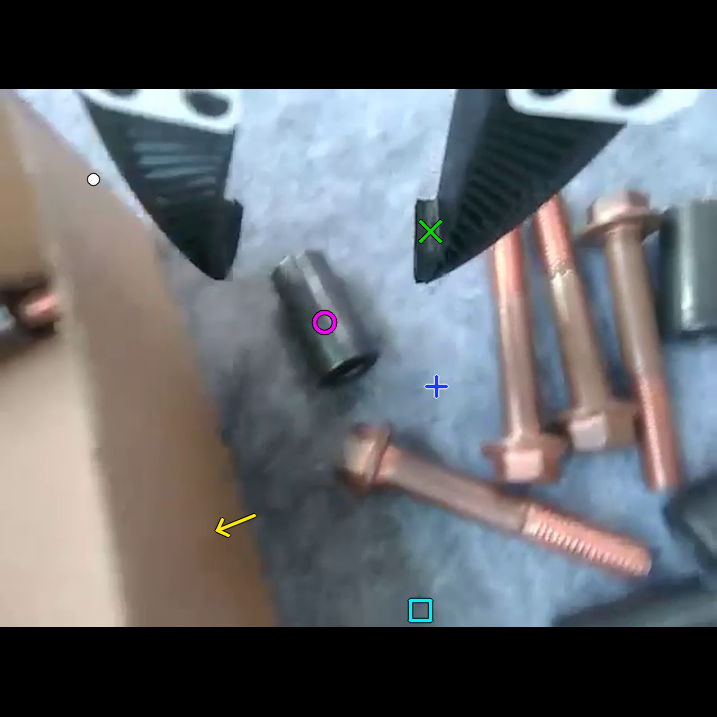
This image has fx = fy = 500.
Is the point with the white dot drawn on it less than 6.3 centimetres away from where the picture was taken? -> no
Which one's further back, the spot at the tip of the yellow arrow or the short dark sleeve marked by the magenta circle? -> the short dark sleeve marked by the magenta circle
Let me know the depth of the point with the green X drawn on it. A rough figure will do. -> ~11 centimetres
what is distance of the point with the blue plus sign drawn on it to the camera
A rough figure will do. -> ~14 centimetres
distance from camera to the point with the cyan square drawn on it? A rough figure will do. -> ~12 centimetres
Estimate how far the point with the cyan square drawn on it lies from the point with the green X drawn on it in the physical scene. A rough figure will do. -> ~9 centimetres
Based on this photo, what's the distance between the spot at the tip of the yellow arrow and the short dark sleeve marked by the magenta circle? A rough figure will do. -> ~6 centimetres
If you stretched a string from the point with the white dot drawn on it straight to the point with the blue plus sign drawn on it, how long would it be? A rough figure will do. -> ~11 centimetres
